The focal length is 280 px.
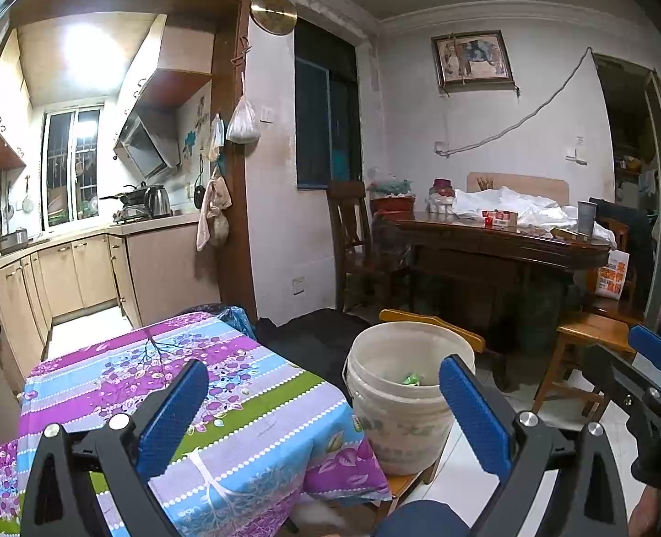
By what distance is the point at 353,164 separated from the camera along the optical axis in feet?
7.153

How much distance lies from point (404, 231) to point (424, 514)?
86.8 centimetres

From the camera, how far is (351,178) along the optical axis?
220.1cm

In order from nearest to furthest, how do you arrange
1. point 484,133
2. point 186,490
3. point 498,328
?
1. point 186,490
2. point 498,328
3. point 484,133

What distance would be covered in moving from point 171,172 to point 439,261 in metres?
1.983

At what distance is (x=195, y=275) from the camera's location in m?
1.455

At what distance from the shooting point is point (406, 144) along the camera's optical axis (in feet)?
6.870

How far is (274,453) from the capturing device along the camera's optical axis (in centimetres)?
30.0

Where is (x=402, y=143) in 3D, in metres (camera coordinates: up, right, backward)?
(1.043, 0.593, -2.116)

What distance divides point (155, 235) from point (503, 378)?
6.136 feet

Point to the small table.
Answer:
[94,393]

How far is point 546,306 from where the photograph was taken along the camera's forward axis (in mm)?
1159

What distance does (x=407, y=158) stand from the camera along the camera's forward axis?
211.2cm

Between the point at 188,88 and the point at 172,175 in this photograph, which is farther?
the point at 172,175

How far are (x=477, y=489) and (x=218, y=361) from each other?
878 mm

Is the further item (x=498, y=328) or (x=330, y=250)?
(x=330, y=250)

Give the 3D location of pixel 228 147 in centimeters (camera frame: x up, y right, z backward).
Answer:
(61.0, -50.2, -124.4)

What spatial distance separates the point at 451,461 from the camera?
28.95 inches
